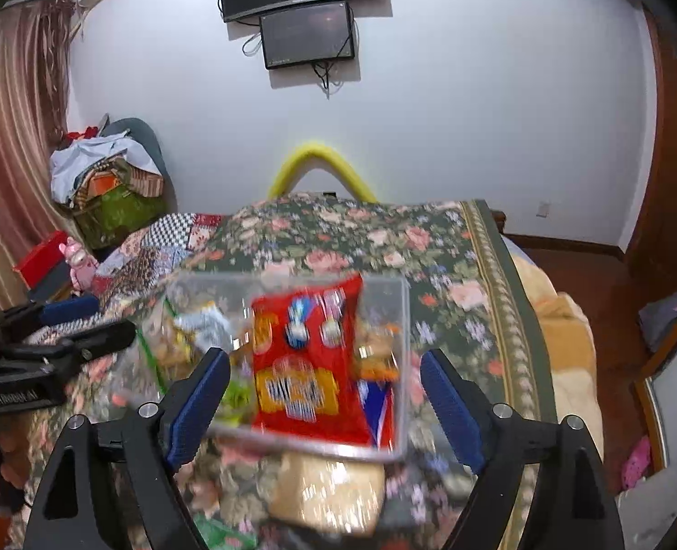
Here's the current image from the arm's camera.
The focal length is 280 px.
Query: Need depth of the spot at x=309, y=345 from the camera. Measure in inches.
Result: 7.0 inches
Query: depth of the spot at x=313, y=264
Measure in inches.
Result: 16.1 inches
Query: how far away is the spot at x=519, y=428 from the camera in this shot
Measure in inches.
Result: 2.5 inches
Query: From where the camera sits, does the spot at x=370, y=335 lie nearer than the spot at x=462, y=171?
Result: yep
Query: What depth does the camera see the spot at x=244, y=55 at, in inches?
Result: 38.3 inches
Query: From the camera, how far is the spot at x=135, y=77, in inches?
Result: 39.1 inches
Query: The spot at x=519, y=428 and the spot at x=370, y=335: distance, in inches?
Result: 6.6 inches
